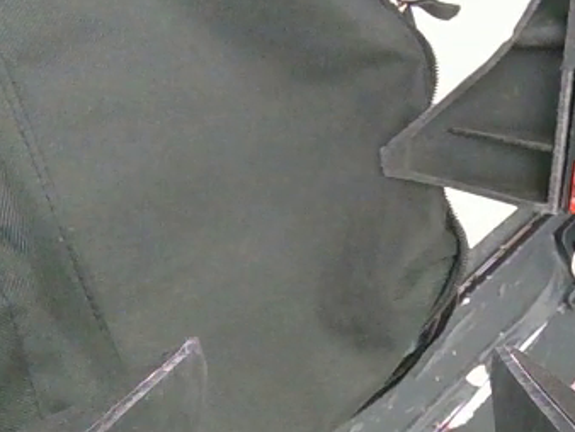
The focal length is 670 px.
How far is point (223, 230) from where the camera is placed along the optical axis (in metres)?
0.29

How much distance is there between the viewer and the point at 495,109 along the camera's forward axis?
0.809 ft

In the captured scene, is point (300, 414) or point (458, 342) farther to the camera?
point (458, 342)

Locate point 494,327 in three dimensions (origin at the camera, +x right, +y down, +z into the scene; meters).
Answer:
(0.148, 0.080, 0.461)

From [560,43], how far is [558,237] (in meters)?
0.30

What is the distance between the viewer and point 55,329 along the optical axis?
247mm

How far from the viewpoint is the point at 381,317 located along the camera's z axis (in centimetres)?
31.3

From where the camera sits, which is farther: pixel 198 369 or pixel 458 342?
pixel 458 342

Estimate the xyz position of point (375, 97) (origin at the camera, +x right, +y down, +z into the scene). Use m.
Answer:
(0.040, -0.052, 0.300)

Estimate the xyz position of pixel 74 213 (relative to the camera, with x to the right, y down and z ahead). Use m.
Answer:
(-0.081, 0.000, 0.270)

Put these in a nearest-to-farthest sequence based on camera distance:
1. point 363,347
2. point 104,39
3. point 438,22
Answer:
1. point 104,39
2. point 363,347
3. point 438,22

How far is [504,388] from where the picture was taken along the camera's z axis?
0.422 feet

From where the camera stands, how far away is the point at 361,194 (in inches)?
12.00

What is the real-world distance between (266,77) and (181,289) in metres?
0.10

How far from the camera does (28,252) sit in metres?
0.25

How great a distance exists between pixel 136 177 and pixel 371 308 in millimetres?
120

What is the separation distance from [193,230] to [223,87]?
0.06 metres

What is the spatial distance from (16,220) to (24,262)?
16mm

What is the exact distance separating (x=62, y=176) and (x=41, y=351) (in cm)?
6.8

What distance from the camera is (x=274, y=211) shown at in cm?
30.0

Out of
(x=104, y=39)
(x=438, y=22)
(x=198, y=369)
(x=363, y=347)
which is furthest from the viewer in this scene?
(x=438, y=22)

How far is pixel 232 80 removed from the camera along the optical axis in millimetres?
293
